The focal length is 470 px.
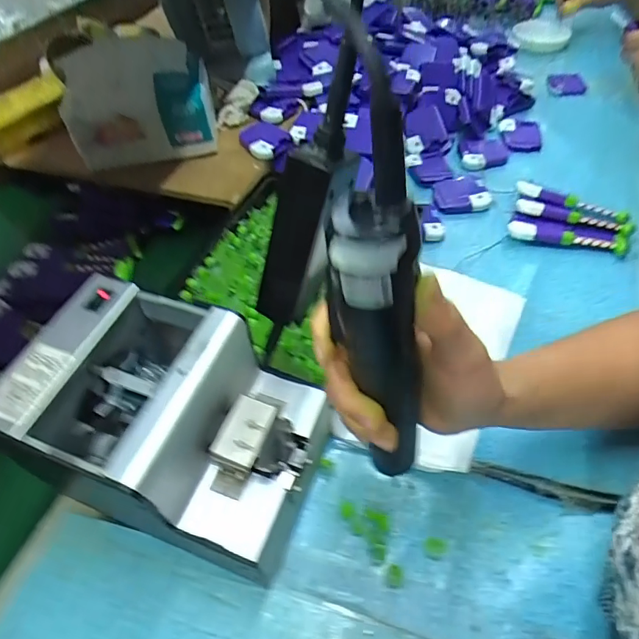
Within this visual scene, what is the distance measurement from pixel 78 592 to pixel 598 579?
1.217ft

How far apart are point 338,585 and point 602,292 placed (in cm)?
39.2

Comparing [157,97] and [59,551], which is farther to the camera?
[157,97]

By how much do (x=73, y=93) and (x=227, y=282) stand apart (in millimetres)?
308

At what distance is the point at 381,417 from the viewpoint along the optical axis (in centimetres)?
25.4

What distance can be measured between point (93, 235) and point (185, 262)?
13.1cm

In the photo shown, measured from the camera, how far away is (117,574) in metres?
0.35

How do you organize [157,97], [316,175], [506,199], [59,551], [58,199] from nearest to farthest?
[316,175] < [59,551] < [157,97] < [506,199] < [58,199]

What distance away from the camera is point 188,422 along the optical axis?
316mm

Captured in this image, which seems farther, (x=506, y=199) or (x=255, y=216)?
(x=506, y=199)

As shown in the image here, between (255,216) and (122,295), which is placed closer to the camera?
(122,295)

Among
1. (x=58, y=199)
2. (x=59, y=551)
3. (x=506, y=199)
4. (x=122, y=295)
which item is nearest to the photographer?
(x=122, y=295)

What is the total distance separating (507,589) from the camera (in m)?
0.33

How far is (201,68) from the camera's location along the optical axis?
22.45 inches

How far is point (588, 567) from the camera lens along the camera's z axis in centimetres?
33.8

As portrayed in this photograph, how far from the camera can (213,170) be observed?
1.925 feet

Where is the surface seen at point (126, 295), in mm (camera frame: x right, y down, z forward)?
(-134, -17, 325)

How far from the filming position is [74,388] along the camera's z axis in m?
0.31

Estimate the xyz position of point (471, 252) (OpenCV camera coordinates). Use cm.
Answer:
(16.9, -7.6, 53.6)

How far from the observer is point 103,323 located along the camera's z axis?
0.31m

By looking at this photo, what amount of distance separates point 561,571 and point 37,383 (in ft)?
1.22

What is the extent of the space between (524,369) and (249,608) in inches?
9.69

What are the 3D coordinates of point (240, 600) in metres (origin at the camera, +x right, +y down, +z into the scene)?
(-0.056, 0.198, 0.333)
